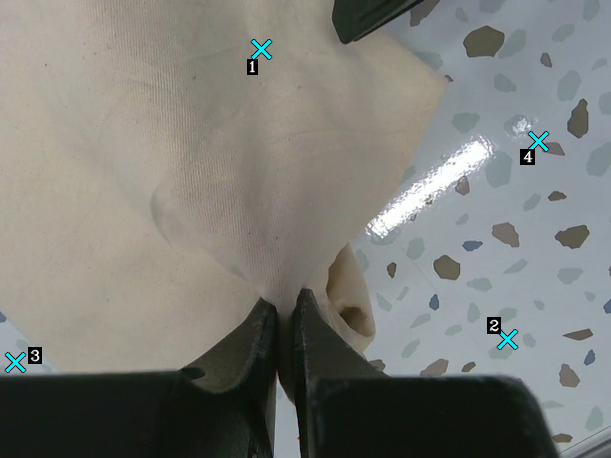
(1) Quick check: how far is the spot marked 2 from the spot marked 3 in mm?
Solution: 344
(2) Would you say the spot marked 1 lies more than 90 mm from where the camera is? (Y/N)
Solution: Y.
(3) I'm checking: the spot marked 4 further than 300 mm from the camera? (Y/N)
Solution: N.
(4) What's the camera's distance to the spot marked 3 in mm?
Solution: 264
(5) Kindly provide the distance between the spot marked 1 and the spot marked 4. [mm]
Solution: 163
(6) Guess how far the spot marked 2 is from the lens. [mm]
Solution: 247
